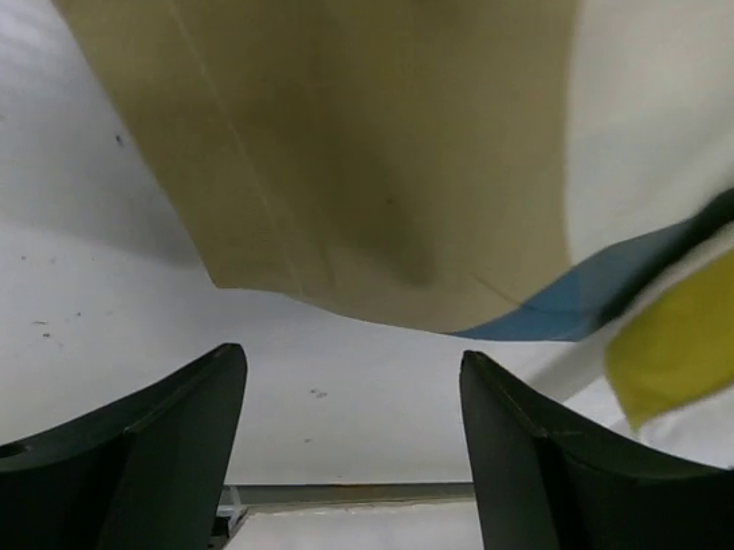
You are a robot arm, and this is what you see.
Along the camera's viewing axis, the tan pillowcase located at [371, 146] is 139 millimeters out.
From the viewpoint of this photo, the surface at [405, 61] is 125 millimeters away.
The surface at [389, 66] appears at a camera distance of 125 millimeters.
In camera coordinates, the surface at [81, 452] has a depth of 71 millimeters.
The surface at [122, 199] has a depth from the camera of 133 millimeters.
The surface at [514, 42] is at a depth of 128 millimeters.
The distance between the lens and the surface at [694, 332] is 196 millimeters.
